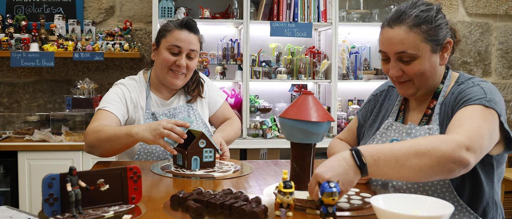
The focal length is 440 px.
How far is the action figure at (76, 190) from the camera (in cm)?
108.6
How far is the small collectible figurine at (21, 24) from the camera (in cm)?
330.3
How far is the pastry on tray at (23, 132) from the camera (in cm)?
301.1
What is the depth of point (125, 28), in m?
3.34
